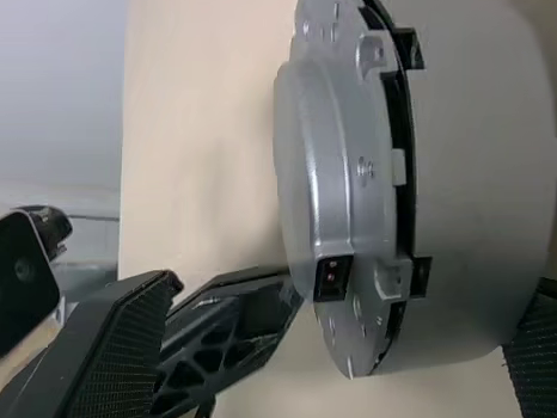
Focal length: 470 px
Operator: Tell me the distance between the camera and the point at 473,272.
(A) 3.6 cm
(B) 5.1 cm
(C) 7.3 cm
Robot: C
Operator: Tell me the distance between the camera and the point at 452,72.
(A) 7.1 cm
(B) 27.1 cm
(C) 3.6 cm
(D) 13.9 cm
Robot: A
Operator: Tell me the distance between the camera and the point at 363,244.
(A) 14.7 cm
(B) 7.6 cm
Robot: B
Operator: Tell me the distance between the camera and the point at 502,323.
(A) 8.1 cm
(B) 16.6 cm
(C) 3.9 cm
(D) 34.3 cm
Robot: A
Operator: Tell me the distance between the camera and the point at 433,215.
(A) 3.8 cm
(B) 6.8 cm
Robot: B
